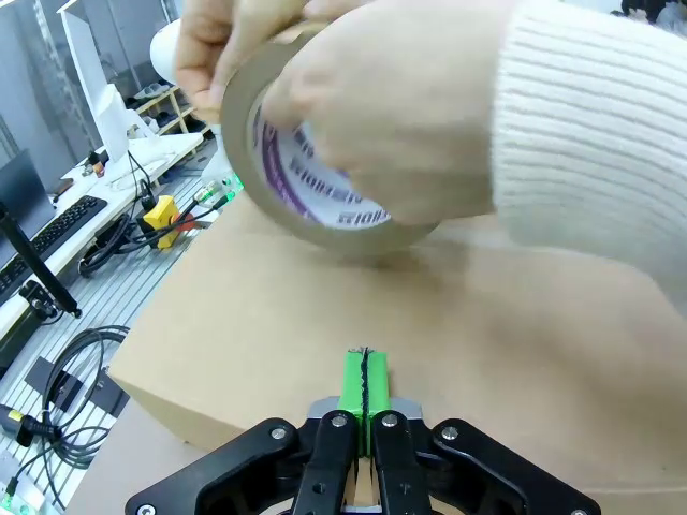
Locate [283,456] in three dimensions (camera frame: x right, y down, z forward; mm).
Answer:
(-16, 49, 92)

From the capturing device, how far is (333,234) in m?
0.20

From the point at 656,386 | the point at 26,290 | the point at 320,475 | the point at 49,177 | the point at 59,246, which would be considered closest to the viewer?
the point at 320,475

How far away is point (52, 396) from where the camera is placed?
1.535ft

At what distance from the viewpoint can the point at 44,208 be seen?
799mm

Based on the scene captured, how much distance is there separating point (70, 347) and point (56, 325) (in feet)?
0.45

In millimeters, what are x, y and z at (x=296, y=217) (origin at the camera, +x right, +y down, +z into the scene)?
(-24, -25, 193)

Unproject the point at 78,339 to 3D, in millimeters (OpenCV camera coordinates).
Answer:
(-440, 121, 531)

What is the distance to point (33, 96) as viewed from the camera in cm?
171.4

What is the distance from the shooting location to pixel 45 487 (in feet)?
1.18

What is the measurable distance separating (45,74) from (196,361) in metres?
2.72

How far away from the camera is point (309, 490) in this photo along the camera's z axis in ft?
0.25

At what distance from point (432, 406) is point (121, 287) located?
0.69m

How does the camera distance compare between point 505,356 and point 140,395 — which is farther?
point 140,395

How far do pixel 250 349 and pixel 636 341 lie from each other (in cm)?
18.9

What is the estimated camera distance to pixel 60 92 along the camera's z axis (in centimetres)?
188.3

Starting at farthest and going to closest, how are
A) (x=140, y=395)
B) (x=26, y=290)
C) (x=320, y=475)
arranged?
(x=26, y=290) → (x=140, y=395) → (x=320, y=475)

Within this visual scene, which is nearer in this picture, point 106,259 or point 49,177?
point 106,259

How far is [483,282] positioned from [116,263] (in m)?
0.77

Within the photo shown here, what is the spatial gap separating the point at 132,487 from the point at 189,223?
1.827 ft

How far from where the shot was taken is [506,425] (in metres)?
0.13

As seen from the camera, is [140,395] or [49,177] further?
[49,177]

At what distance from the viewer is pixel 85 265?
0.69 metres
